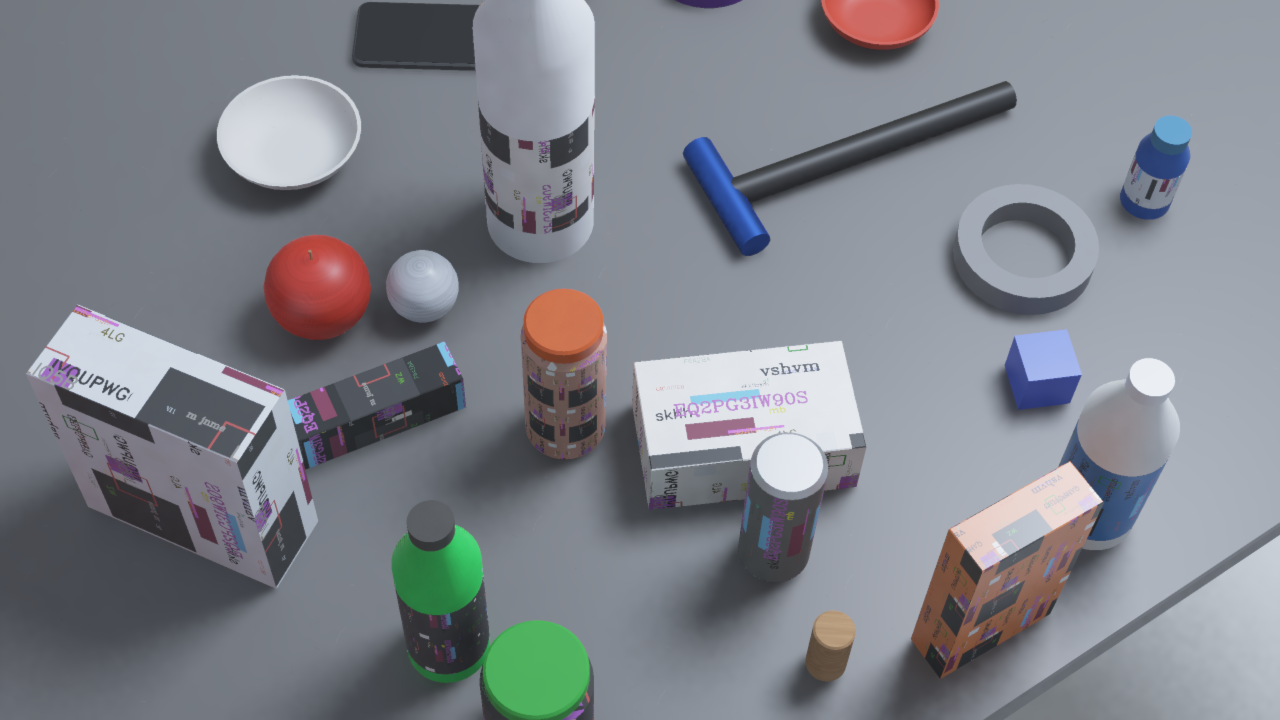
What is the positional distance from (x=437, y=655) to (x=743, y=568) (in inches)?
9.43

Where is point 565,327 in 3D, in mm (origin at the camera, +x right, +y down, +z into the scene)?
(-52, -23, 1318)

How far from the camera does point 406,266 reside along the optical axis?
4.784ft

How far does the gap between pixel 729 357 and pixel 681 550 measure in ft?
0.49

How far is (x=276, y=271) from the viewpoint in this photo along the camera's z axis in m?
1.44

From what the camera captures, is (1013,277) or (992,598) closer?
(992,598)

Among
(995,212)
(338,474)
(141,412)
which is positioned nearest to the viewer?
(141,412)

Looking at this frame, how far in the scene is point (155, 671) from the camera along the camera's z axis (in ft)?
4.37

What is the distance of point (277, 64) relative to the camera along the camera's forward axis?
64.52 inches

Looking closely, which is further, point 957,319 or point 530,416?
point 957,319

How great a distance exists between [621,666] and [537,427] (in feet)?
0.62

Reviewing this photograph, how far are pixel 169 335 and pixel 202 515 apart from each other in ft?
0.73

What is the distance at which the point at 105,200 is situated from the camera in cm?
155.4

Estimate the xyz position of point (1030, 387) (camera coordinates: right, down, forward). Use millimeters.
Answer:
(298, 21, 1438)

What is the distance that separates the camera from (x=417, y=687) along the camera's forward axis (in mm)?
1329

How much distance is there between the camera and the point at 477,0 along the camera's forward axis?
1685 mm

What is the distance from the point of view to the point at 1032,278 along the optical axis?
4.935 feet

